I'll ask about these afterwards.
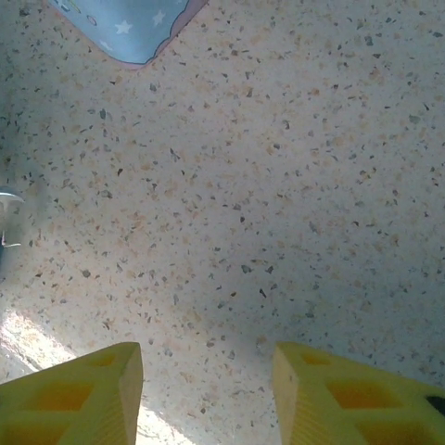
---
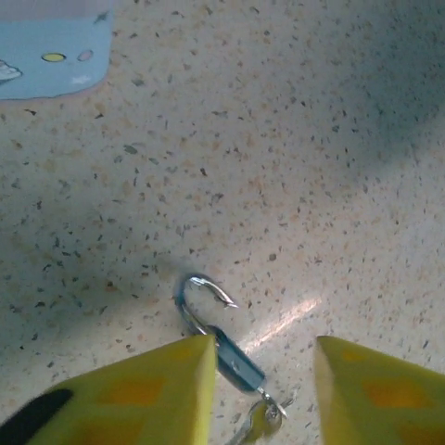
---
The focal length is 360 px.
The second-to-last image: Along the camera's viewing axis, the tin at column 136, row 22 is 6 in out.
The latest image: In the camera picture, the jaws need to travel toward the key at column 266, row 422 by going down.
